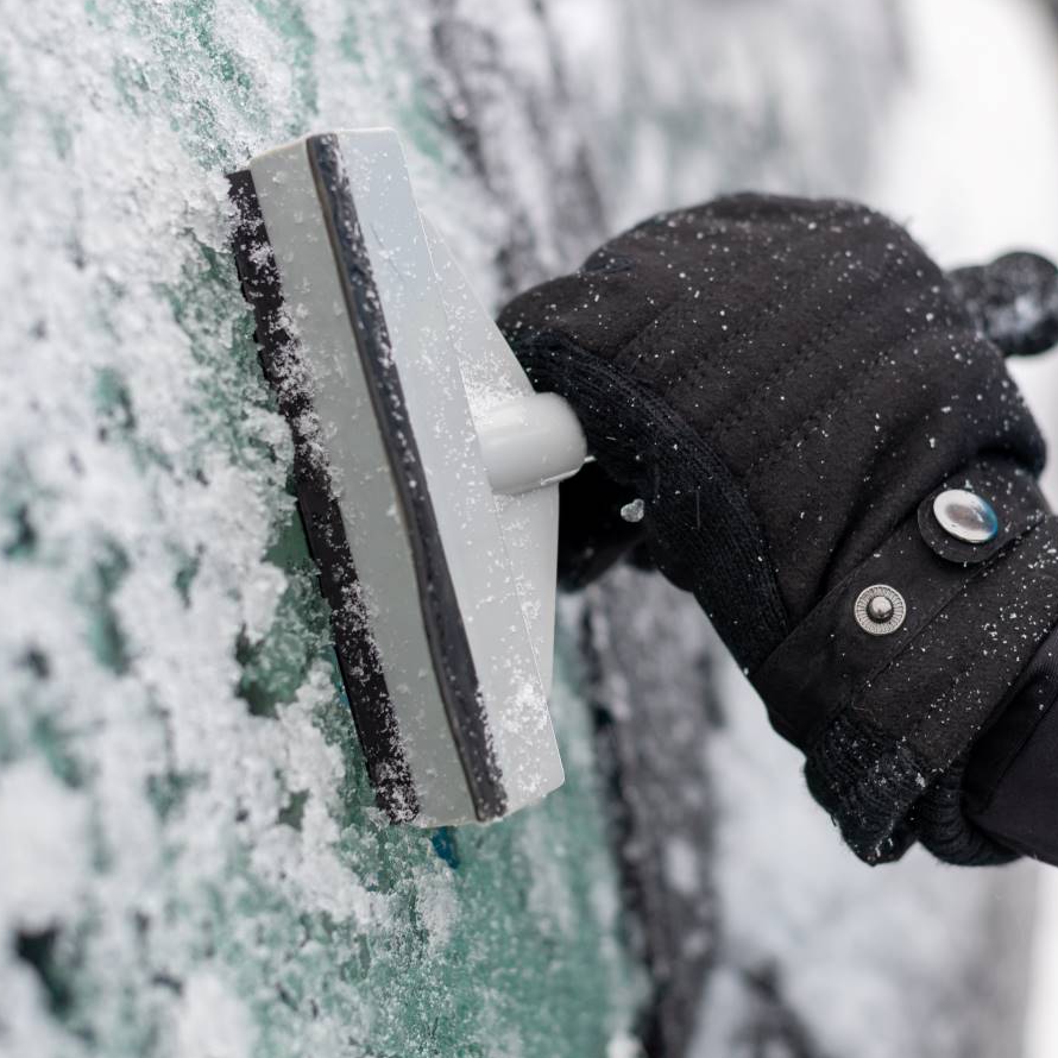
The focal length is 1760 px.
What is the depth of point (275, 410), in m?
0.44
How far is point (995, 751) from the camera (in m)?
0.47
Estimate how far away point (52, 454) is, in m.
0.39
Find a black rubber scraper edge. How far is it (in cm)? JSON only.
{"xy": [327, 511], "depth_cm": 43.2}
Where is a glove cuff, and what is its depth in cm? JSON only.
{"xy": [925, 662], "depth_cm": 45.6}
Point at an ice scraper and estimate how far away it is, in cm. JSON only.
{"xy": [408, 477], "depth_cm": 41.5}
